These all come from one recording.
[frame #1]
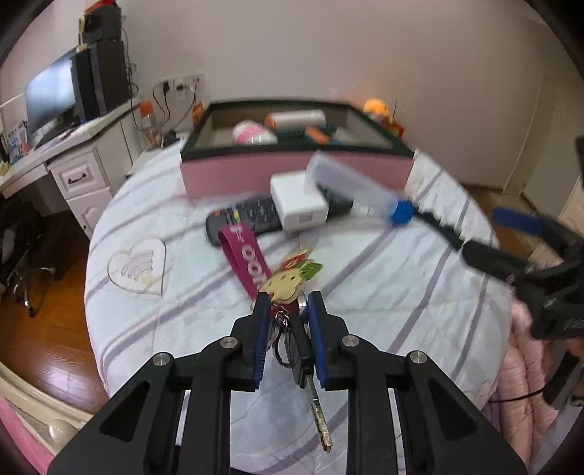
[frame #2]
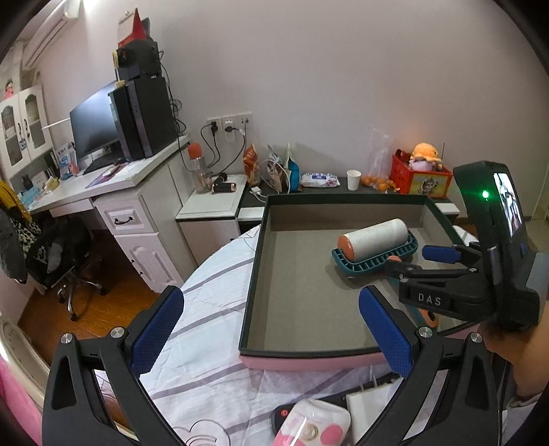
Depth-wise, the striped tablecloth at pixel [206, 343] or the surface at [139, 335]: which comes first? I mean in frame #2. the surface at [139, 335]
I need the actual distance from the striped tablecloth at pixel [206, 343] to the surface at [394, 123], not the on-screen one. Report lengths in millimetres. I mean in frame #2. 1184 mm
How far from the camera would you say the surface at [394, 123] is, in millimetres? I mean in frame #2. 868 mm
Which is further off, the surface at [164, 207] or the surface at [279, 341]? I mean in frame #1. the surface at [164, 207]
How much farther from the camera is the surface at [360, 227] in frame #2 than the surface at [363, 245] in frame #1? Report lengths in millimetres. 118 mm
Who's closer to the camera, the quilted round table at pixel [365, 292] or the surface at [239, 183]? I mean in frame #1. the quilted round table at pixel [365, 292]
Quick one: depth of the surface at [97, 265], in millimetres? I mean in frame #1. 159 mm
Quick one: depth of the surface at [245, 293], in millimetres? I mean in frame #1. 158 mm
